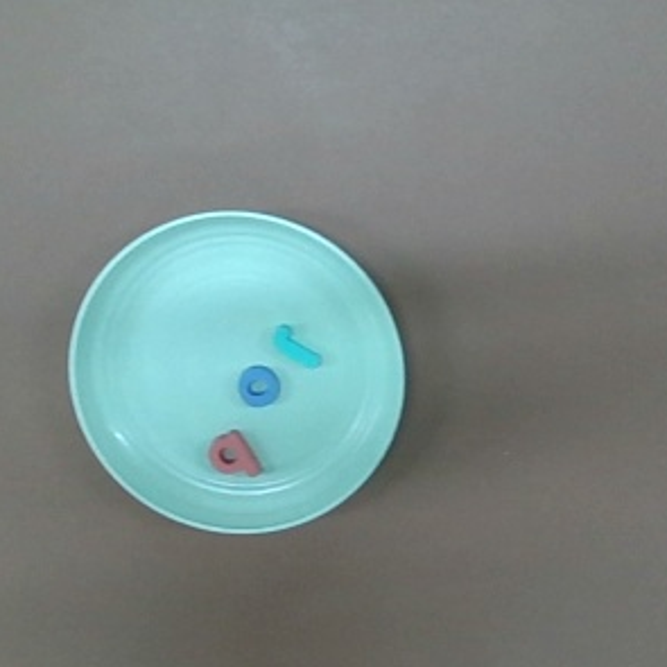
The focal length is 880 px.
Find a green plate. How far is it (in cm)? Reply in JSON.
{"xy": [211, 297], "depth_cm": 52.7}
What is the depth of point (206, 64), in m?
0.50
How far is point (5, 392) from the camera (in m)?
0.55
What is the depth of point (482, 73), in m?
0.50
